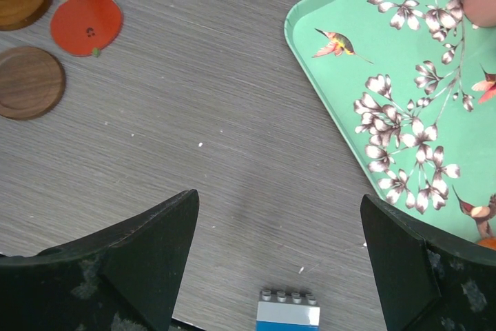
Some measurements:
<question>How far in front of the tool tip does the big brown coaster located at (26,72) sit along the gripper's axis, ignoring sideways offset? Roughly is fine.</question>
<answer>0.22m.</answer>
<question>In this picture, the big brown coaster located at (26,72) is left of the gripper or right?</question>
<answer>Left.</answer>
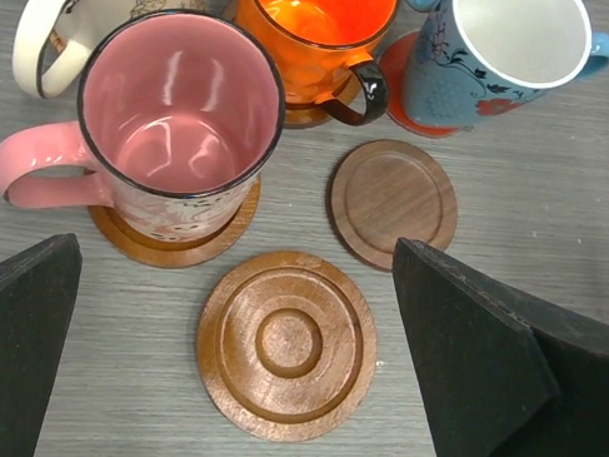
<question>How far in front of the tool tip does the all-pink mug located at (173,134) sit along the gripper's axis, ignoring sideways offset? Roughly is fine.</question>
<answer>0.15m.</answer>
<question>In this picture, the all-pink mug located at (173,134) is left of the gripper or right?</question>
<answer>Left.</answer>
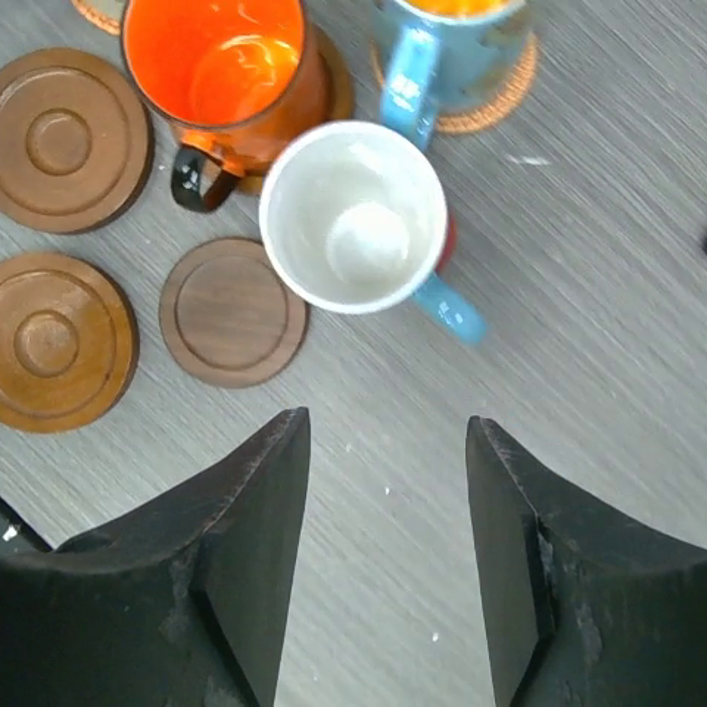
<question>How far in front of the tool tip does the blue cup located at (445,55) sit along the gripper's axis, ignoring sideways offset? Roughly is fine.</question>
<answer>0.20m.</answer>
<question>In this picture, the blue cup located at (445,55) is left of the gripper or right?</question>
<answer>Right.</answer>
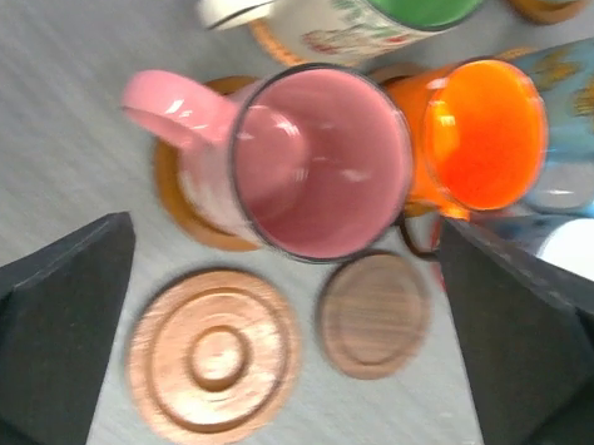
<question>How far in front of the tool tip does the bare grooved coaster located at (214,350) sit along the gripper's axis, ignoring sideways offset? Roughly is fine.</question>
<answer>0.05m.</answer>
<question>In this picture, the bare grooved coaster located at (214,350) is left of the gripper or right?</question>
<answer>Left.</answer>
